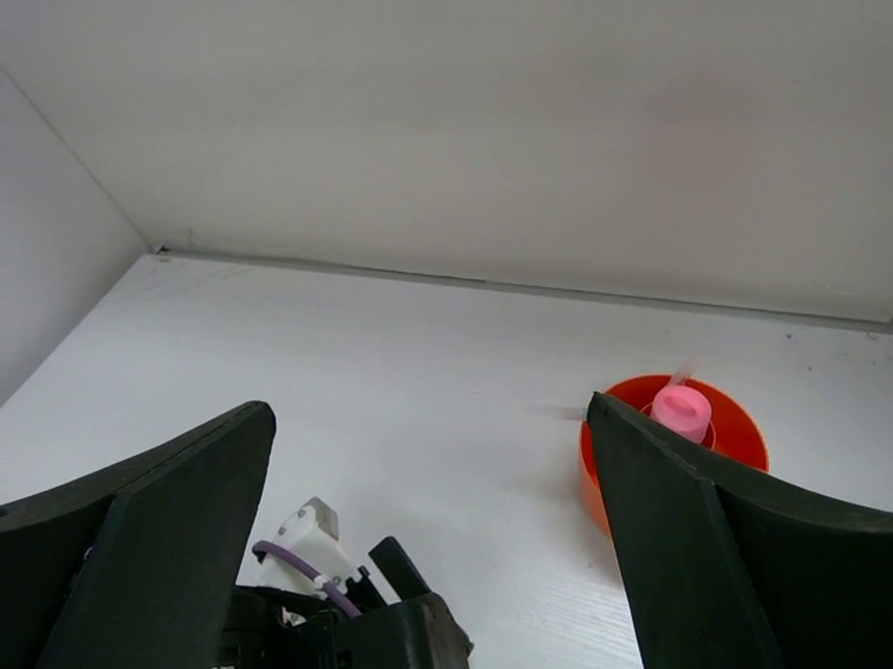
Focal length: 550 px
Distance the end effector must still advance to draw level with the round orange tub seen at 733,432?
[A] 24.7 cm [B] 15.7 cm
[B]
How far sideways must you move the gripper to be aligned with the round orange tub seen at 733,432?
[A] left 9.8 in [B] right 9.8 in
[B]
